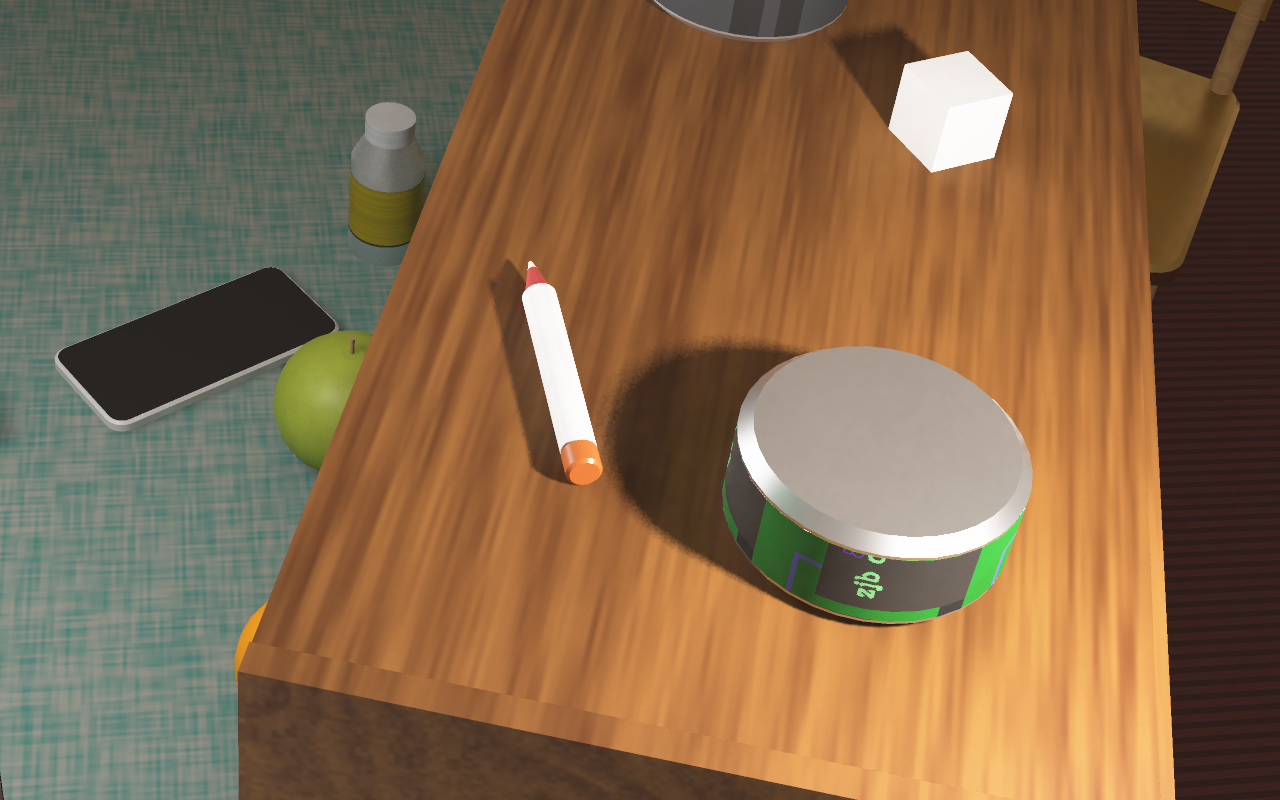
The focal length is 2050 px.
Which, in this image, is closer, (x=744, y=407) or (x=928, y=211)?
(x=744, y=407)

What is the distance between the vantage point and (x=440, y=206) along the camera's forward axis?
685 millimetres

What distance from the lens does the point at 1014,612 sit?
1.911ft

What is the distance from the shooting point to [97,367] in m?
1.162

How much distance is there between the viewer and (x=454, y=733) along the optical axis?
0.534 m

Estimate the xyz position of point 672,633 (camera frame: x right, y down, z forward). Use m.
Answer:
(0.009, 0.064, 0.560)

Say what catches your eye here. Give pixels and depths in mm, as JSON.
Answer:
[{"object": "phone", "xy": [192, 348], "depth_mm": 1183}, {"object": "can", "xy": [875, 484], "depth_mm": 563}]

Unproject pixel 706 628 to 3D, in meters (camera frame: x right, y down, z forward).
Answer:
(0.018, 0.063, 0.563)

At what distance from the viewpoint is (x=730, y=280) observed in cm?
67.6

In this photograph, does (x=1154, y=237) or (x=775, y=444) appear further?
(x=1154, y=237)

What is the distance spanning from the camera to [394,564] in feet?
1.856

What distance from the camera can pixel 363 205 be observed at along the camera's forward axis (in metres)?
1.244

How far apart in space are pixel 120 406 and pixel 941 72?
0.583 meters

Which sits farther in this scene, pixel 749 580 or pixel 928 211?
pixel 928 211

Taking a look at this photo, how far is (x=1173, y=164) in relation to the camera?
2.340 meters

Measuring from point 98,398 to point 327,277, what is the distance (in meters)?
0.175

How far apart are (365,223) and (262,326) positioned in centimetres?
9.7

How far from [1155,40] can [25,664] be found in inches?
109.48
